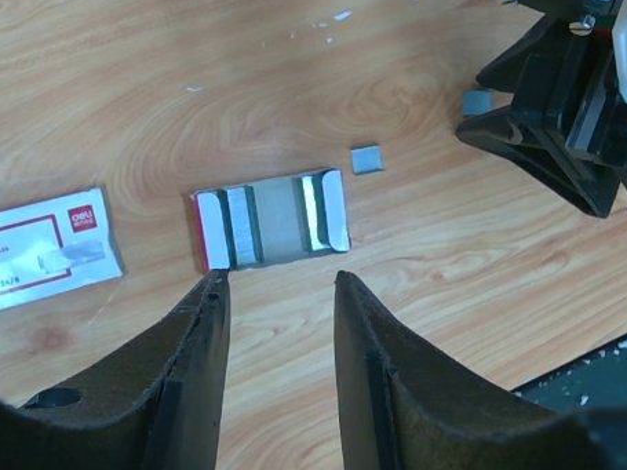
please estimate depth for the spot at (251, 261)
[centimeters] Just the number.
27.2

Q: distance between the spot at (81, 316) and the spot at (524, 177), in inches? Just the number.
9.1

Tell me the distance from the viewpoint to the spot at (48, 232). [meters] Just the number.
0.238

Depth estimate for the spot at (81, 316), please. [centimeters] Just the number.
25.7

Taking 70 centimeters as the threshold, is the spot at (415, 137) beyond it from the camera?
No.

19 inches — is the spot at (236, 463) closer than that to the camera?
Yes.

